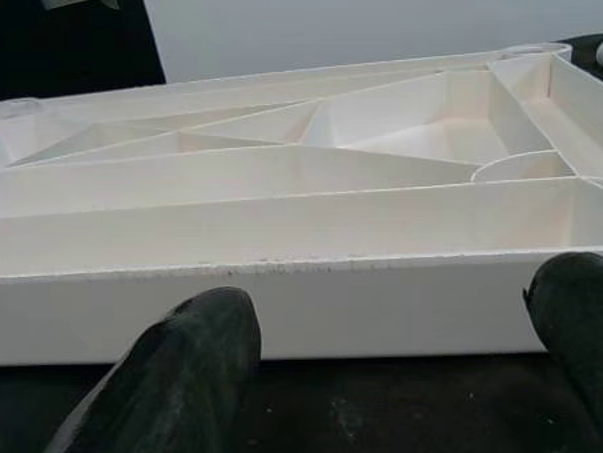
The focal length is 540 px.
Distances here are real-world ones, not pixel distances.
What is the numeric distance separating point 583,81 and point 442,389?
0.678 ft

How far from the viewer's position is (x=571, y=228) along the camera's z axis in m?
0.15

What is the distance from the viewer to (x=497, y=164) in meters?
0.18

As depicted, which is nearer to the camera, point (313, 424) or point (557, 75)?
point (313, 424)

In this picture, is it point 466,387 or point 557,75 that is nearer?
point 466,387

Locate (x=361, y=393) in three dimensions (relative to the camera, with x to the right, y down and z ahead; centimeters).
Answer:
(1.7, 4.7, 15.2)

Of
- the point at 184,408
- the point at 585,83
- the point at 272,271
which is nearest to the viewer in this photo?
the point at 184,408

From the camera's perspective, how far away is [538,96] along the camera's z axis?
315 mm

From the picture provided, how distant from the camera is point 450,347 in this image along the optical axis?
0.15 meters

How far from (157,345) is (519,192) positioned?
11.2cm

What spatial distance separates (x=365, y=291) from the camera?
0.459ft

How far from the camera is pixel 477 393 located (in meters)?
0.14

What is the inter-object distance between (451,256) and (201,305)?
0.214 feet

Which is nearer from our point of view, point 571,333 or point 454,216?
point 571,333

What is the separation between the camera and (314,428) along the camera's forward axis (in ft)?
0.47

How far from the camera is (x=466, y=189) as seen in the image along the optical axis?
0.505 feet

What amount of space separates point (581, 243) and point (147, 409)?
13.4 cm

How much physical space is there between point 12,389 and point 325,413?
108mm

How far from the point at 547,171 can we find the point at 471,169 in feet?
0.08

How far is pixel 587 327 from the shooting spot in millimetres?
79

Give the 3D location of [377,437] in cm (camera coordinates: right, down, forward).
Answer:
(2.0, 5.5, 13.8)

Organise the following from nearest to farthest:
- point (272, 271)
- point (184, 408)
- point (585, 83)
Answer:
1. point (184, 408)
2. point (272, 271)
3. point (585, 83)

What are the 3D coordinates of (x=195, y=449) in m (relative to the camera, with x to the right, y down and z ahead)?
(-0.013, 0.028, 0.069)
